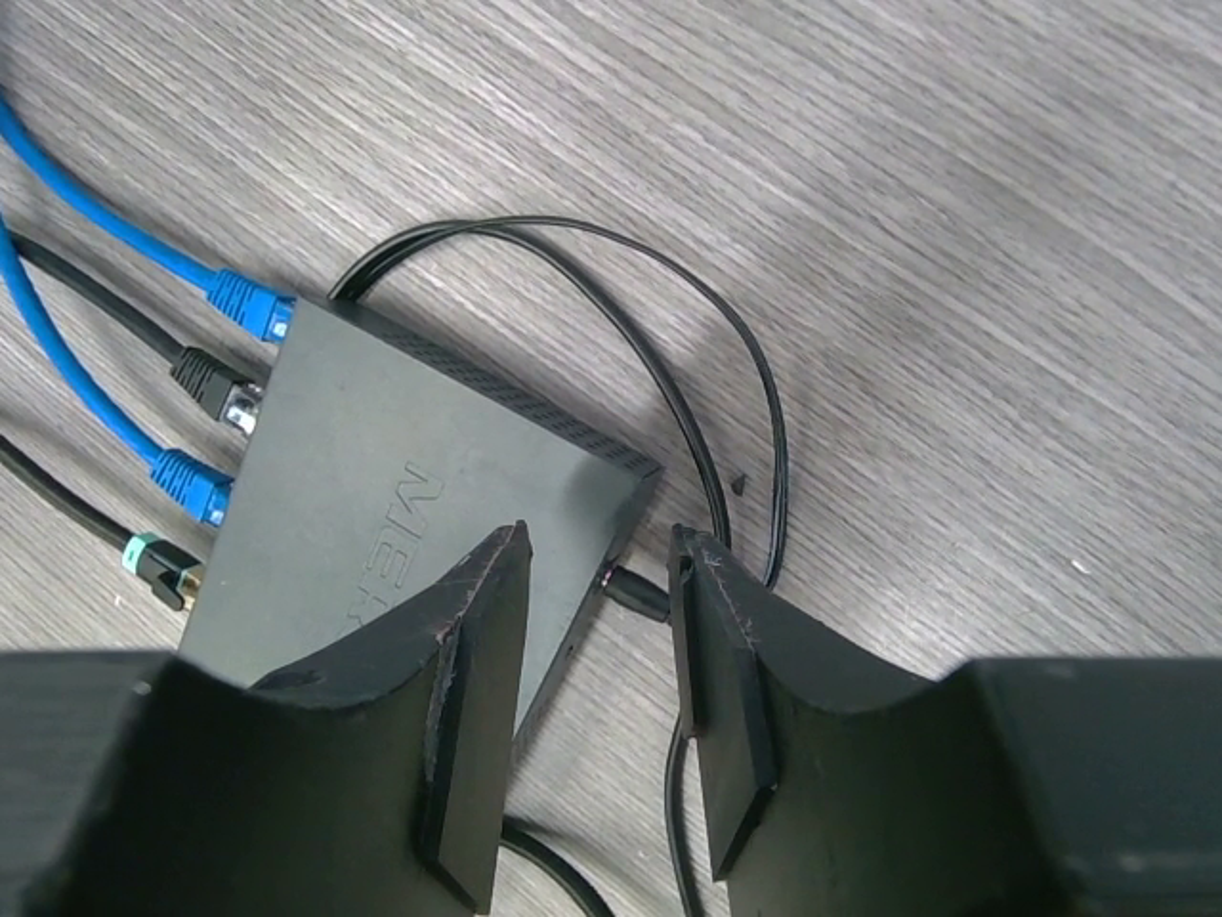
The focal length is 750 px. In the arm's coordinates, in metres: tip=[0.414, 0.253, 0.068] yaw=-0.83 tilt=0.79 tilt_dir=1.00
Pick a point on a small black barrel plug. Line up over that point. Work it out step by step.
Small black barrel plug: pixel (632, 589)
Going straight down, the gripper lands at: (626, 526)
Error right in the picture: about -0.001 m
Error up in the picture: about -0.017 m
Picture right, in the arm's axes = (cos(yaw), sin(yaw)) = (cos(-0.83), sin(-0.83)) = (0.675, -0.738)
Picture up, in the arm's axes = (-sin(yaw), cos(yaw)) = (0.738, 0.675)
Move = error right * picture right + error up * picture up = -0.001 * (0.675, -0.738) + (-0.017) * (0.738, 0.675) = (-0.013, -0.011) m
New position = tip + move = (0.414, 0.253) + (-0.013, -0.011) = (0.401, 0.242) m
Distance to move = sqrt((-0.013)^2 + (-0.011)^2) = 0.017 m
Lined up before the move (within 0.02 m)? 0.017 < 0.02, so yes
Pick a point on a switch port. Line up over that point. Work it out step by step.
Switch port: pixel (256, 404)
Going straight down, the gripper lands at: (626, 526)
Error right in the picture: about -0.106 m
Error up in the picture: about 0.026 m
Picture right, in the arm's axes = (cos(yaw), sin(yaw)) = (cos(-0.83), sin(-0.83)) = (0.675, -0.738)
Picture up, in the arm's axes = (-sin(yaw), cos(yaw)) = (0.738, 0.675)
Move = error right * picture right + error up * picture up = -0.106 * (0.675, -0.738) + 0.026 * (0.738, 0.675) = (-0.052, 0.096) m
New position = tip + move = (0.414, 0.253) + (-0.052, 0.096) = (0.362, 0.349) m
Distance to move = sqrt((-0.052)^2 + 0.096^2) = 0.109 m
Lined up before the move (within 0.02 m)? 0.109 >= 0.02, so no
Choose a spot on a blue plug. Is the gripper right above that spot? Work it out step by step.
Blue plug: pixel (249, 298)
Going straight down, the gripper lands at: (626, 526)
Error right in the picture: about -0.106 m
Error up in the picture: about 0.055 m
Picture right, in the arm's axes = (cos(yaw), sin(yaw)) = (cos(-0.83), sin(-0.83)) = (0.675, -0.738)
Picture up, in the arm's axes = (-sin(yaw), cos(yaw)) = (0.738, 0.675)
Move = error right * picture right + error up * picture up = -0.106 * (0.675, -0.738) + 0.055 * (0.738, 0.675) = (-0.031, 0.115) m
New position = tip + move = (0.414, 0.253) + (-0.031, 0.115) = (0.383, 0.368) m
Distance to move = sqrt((-0.031)^2 + 0.115^2) = 0.119 m
Lined up (within 0.02 m)? 0.119 >= 0.02, so no
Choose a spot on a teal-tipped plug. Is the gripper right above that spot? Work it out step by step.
Teal-tipped plug: pixel (157, 560)
Going straight down, the gripper lands at: (626, 526)
Error right in the picture: about -0.145 m
Error up in the picture: about -0.021 m
Picture right, in the arm's axes = (cos(yaw), sin(yaw)) = (cos(-0.83), sin(-0.83)) = (0.675, -0.738)
Picture up, in the arm's axes = (-sin(yaw), cos(yaw)) = (0.738, 0.675)
Move = error right * picture right + error up * picture up = -0.145 * (0.675, -0.738) + (-0.021) * (0.738, 0.675) = (-0.113, 0.093) m
New position = tip + move = (0.414, 0.253) + (-0.113, 0.093) = (0.301, 0.346) m
Distance to move = sqrt((-0.113)^2 + 0.093^2) = 0.146 m
Lined up (within 0.02 m)? 0.146 >= 0.02, so no
